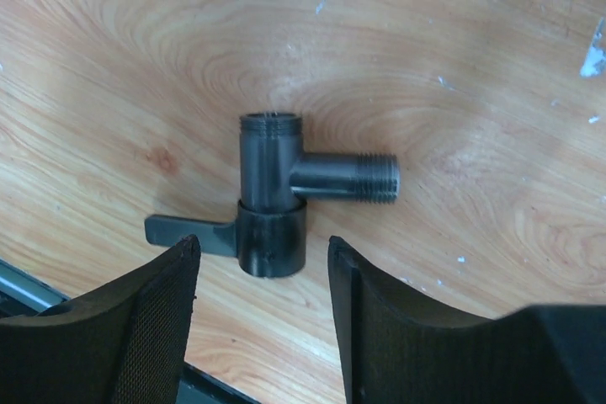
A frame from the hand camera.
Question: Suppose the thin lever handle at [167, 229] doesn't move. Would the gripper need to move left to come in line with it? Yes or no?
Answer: Yes.

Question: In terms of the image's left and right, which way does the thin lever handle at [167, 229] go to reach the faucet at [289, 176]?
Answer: Right.

